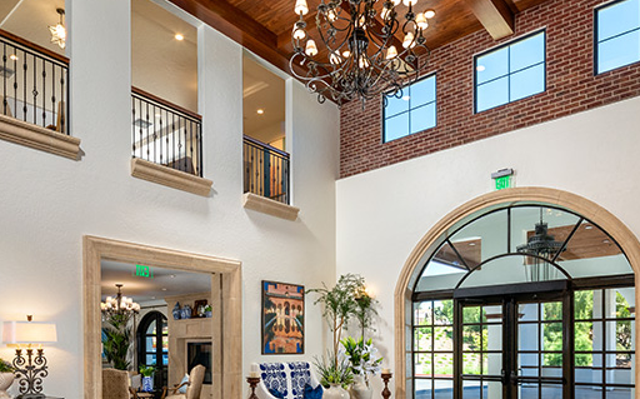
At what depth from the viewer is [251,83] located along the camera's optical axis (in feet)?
36.1

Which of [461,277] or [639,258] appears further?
[461,277]

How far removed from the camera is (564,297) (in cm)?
777

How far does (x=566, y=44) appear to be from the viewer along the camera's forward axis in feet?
26.8

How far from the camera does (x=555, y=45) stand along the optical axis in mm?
8279

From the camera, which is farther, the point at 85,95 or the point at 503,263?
the point at 503,263

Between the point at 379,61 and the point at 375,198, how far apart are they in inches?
179

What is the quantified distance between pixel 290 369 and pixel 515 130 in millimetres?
4756

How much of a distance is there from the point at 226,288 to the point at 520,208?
14.3 ft

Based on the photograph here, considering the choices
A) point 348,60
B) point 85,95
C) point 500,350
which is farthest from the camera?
point 500,350

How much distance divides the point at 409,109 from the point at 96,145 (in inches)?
201

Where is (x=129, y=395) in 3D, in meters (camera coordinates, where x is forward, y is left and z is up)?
(9.43, 3.05, -3.15)

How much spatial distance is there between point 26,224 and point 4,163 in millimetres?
654

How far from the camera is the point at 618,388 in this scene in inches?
280

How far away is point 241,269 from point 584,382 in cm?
485

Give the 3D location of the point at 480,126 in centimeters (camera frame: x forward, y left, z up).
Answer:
(890, -241, 108)

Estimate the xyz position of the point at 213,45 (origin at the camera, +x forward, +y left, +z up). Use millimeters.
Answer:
(8686, 1528, 2197)

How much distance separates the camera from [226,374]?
8.23 meters

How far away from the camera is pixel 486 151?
28.5 ft

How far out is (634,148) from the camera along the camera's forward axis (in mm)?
7287

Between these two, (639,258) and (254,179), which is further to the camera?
(254,179)

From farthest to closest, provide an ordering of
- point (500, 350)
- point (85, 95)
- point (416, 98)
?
point (416, 98), point (500, 350), point (85, 95)

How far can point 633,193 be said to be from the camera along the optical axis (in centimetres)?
723
